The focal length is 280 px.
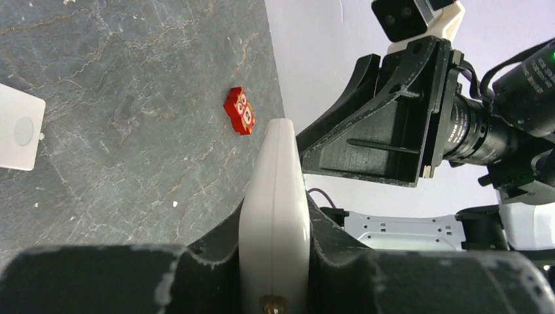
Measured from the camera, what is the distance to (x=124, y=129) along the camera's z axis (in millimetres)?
253

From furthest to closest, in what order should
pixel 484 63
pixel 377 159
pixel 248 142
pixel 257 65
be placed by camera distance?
1. pixel 484 63
2. pixel 257 65
3. pixel 248 142
4. pixel 377 159

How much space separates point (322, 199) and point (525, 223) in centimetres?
54.1

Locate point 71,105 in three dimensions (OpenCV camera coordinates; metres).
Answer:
(-0.158, -0.039, 0.209)

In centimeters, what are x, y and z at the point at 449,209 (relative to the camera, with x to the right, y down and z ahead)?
(46.1, 14.2, 76.6)

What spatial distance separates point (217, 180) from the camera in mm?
398

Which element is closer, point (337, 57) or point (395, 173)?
point (395, 173)

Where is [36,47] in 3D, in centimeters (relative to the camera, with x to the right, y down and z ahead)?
(-16.7, -7.5, 19.0)

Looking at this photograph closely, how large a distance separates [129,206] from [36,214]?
7.5cm

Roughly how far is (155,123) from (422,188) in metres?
0.712

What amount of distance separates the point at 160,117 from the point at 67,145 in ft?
0.338

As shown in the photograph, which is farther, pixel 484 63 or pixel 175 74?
pixel 484 63

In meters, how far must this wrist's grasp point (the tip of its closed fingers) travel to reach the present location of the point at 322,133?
0.081

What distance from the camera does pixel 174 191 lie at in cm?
31.1

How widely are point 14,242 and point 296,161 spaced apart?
18.8cm

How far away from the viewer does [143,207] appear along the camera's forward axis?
0.883 ft

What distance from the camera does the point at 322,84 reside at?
0.734 meters

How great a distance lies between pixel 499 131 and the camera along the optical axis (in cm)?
23.3

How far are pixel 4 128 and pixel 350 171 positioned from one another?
21.4 cm

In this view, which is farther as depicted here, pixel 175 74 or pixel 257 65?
pixel 257 65

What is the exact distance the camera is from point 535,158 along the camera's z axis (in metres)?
0.239

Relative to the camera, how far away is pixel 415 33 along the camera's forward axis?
0.746 feet

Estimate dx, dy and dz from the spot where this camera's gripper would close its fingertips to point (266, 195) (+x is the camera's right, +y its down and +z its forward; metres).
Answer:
(-0.002, -0.009, -0.068)

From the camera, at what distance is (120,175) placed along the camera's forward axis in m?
0.246

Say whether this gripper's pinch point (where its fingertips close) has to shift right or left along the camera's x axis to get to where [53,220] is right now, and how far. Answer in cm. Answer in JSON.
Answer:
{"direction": "left", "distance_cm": 15.6}

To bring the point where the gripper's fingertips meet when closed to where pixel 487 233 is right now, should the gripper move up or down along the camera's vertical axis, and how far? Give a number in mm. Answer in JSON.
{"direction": "down", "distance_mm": 103}

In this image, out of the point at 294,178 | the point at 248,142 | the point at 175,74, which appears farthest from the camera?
the point at 248,142
